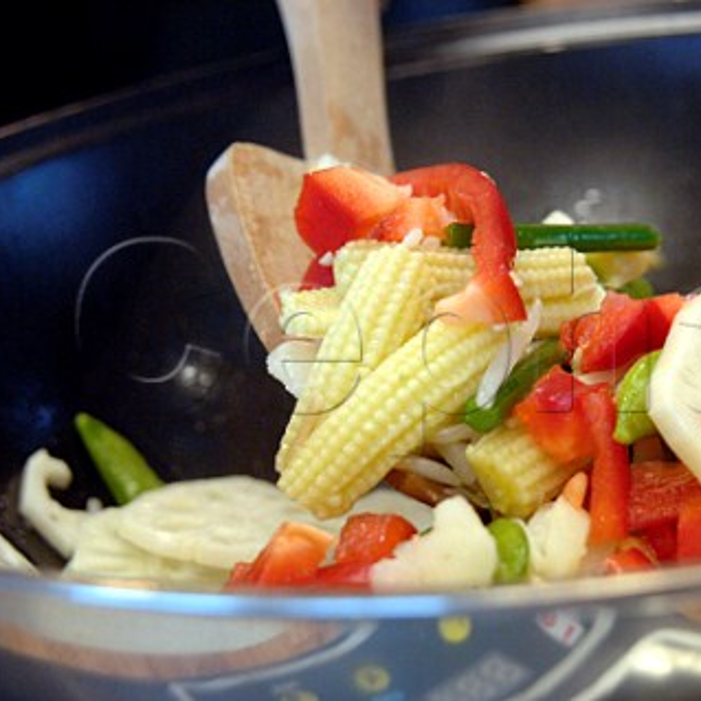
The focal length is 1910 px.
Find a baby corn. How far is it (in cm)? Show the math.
Location: (361, 337)
Edges: (277, 466), (416, 256)
Apparent size = √((416 − 277)² + (466 − 256)²) = 252 px
Physical size ≈ 6.5 cm
Distance = focal length × physical size ÷ apparent size = 1910 × 6.5 ÷ 252 = 49.3 cm
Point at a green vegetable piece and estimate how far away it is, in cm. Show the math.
Location: (570, 236)
Edges: (447, 236), (660, 238)
Apparent size = √((660 − 447)² + (238 − 236)²) = 213 px
Physical size ≈ 6.3 cm
Distance = focal length × physical size ÷ apparent size = 1910 × 6.3 ÷ 213 = 56.5 cm
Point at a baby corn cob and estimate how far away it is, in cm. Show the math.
Location: (462, 266)
Edges: (335, 262), (594, 275)
Apparent size = √((594 − 335)² + (275 − 262)²) = 259 px
Physical size ≈ 6.9 cm
Distance = focal length × physical size ÷ apparent size = 1910 × 6.9 ÷ 259 = 50.9 cm
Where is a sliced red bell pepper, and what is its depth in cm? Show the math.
Location: (486, 240)
Edges: (447, 163), (506, 321)
Apparent size = √((506 − 447)² + (321 − 163)²) = 169 px
Physical size ≈ 4.5 cm
Distance = focal length × physical size ÷ apparent size = 1910 × 4.5 ÷ 169 = 50.9 cm
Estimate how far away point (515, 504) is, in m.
0.476
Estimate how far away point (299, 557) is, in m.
0.474
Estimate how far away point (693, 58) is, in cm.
67.5
